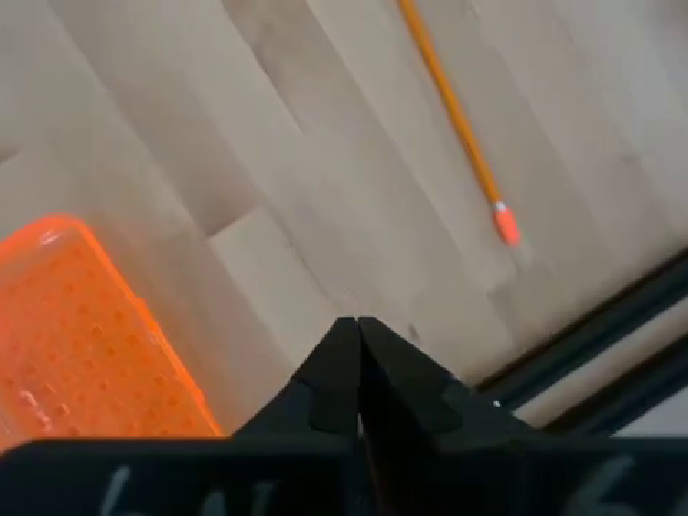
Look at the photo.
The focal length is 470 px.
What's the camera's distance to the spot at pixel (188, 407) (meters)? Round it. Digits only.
0.31
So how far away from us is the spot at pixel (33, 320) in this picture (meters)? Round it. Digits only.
0.30
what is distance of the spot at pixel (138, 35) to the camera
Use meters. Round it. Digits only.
0.29
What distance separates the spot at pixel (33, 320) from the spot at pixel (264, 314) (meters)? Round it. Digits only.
0.15
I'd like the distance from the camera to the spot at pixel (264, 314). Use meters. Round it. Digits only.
0.32
